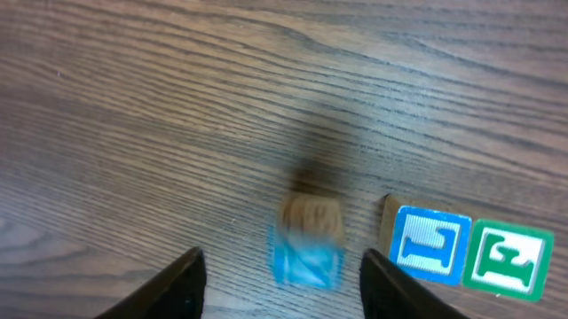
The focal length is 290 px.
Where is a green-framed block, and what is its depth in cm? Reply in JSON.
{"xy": [509, 253], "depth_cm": 11.6}
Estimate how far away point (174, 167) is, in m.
0.173
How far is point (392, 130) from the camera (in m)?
0.150
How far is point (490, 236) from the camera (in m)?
0.117
